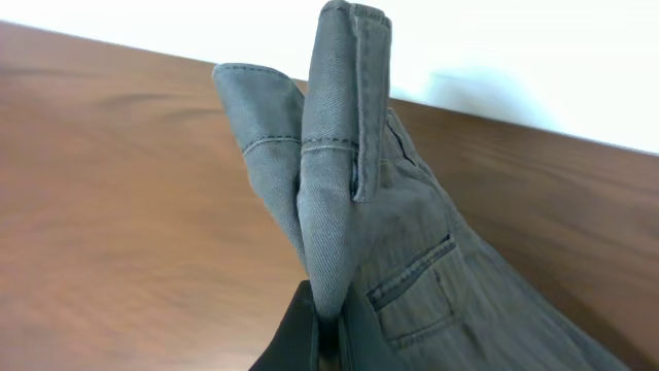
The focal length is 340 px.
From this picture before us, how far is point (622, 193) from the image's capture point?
33.5 cm

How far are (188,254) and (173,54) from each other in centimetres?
28.6

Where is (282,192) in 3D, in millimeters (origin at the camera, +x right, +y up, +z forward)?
(-13, -2, 97)

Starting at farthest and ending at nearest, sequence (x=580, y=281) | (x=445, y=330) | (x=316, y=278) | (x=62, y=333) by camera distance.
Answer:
(x=62, y=333) → (x=580, y=281) → (x=445, y=330) → (x=316, y=278)

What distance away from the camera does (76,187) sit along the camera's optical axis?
396 millimetres

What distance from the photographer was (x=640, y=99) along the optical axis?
284 millimetres

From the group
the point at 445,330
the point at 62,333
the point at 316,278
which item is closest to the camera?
the point at 316,278

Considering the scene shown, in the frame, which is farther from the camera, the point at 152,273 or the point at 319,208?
the point at 152,273

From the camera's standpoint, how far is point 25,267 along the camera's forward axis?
362mm

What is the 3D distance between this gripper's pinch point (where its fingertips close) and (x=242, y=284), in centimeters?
26.1

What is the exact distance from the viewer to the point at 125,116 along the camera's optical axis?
1.413 feet

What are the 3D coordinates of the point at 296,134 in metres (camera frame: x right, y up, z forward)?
(-0.010, 0.015, 0.105)

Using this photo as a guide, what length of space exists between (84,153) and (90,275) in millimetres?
159

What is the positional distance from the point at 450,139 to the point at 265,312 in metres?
0.27

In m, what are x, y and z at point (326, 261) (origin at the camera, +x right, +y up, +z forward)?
(0.000, -0.019, 0.081)

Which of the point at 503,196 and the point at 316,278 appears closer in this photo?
the point at 316,278

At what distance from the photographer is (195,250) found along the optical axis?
1.154ft

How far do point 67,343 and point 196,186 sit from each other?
196mm

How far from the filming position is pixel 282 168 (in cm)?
9.8

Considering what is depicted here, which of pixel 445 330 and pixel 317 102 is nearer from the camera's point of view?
pixel 317 102

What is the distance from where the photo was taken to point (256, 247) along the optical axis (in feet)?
1.14

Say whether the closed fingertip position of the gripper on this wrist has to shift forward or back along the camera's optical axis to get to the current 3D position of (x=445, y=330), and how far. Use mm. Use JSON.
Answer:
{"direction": "forward", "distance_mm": 162}

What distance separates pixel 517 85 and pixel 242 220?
1.003 feet

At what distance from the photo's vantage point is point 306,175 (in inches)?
3.53

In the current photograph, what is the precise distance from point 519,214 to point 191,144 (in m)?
0.38

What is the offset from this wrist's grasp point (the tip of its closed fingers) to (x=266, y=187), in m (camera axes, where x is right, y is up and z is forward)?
(-0.018, 0.034, 0.004)

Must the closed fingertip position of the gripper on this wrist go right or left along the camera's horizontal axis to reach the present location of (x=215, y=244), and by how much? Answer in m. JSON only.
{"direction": "left", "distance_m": 0.117}
